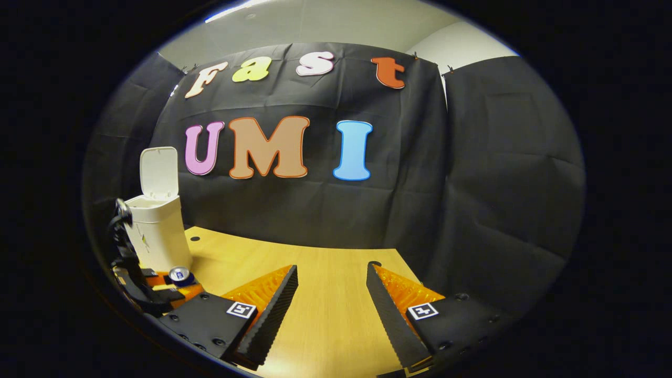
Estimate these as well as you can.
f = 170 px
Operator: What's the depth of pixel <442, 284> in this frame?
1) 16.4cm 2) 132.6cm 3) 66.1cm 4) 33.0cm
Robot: 3)
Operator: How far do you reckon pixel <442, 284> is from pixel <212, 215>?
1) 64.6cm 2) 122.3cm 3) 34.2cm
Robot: 2)
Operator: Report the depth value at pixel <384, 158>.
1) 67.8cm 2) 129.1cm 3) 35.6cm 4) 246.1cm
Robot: 1)
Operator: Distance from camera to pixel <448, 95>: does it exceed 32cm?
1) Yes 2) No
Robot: 1)
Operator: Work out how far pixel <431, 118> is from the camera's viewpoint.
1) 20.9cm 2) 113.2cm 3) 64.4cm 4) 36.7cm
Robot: 3)
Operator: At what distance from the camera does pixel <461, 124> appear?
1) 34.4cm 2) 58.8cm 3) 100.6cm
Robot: 2)
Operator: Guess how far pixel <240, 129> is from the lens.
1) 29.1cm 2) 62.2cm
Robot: 2)
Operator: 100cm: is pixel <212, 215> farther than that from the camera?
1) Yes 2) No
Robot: 2)
